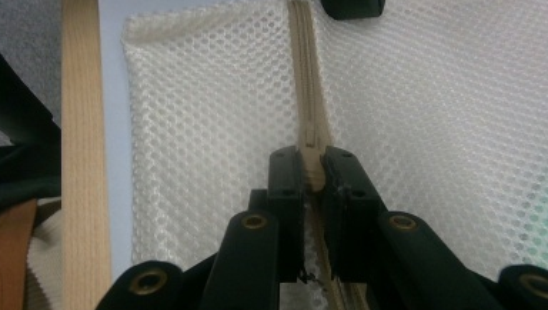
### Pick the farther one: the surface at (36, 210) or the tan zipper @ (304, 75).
surface at (36, 210)

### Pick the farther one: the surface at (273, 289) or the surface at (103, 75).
surface at (103, 75)

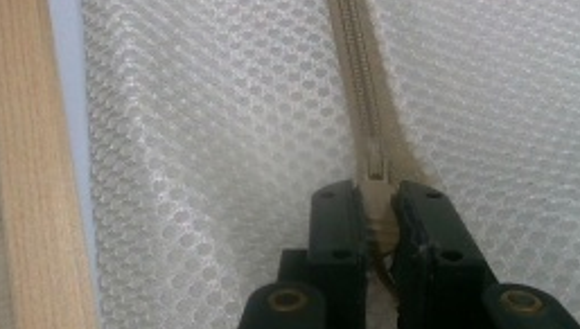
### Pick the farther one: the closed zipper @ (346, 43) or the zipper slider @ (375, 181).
closed zipper

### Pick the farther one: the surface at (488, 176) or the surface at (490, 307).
surface at (488, 176)

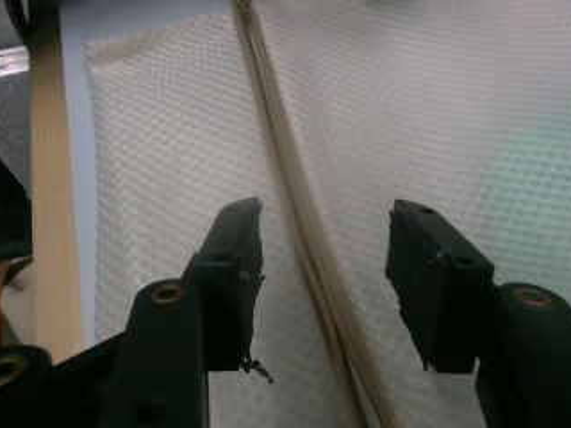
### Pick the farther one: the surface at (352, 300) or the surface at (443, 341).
surface at (352, 300)

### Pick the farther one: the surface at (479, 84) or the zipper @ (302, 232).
surface at (479, 84)

